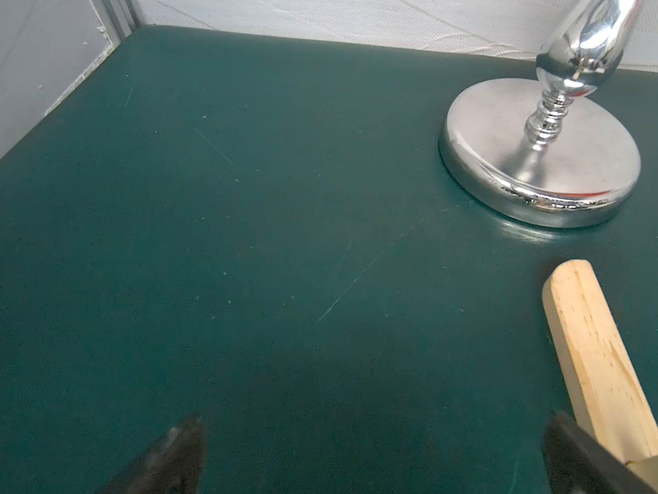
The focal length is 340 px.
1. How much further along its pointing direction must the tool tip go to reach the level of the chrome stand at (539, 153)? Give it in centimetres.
The chrome stand at (539, 153) is 18.3 centimetres ahead.
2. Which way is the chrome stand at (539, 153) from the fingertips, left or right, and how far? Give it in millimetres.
118 millimetres to the right, more or less.
